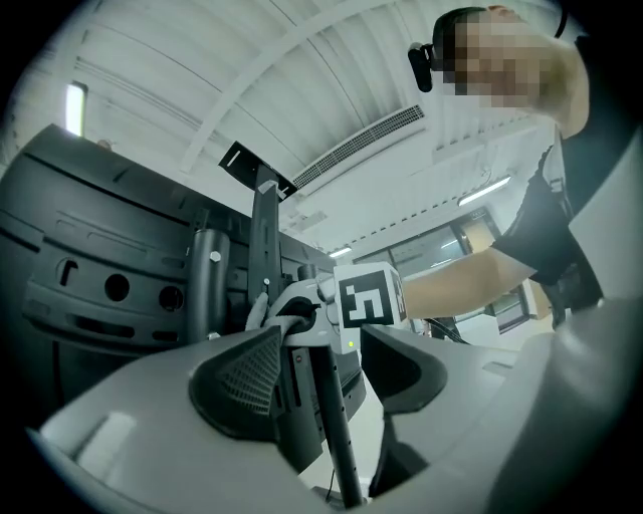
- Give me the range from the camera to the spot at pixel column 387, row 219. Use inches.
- 119.9 inches, roughly.
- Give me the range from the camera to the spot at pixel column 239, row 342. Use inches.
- 2.4 inches, roughly.
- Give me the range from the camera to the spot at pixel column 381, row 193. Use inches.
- 70.3 inches, roughly.
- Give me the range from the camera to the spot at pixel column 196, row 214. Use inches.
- 10.0 inches, roughly.
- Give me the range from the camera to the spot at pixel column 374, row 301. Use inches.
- 5.5 inches, roughly.
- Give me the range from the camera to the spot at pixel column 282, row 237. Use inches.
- 21.8 inches, roughly.
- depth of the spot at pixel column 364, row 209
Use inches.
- Somewhere near 102.1 inches.
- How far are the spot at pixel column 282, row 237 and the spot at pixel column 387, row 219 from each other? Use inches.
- They're about 119.1 inches apart.
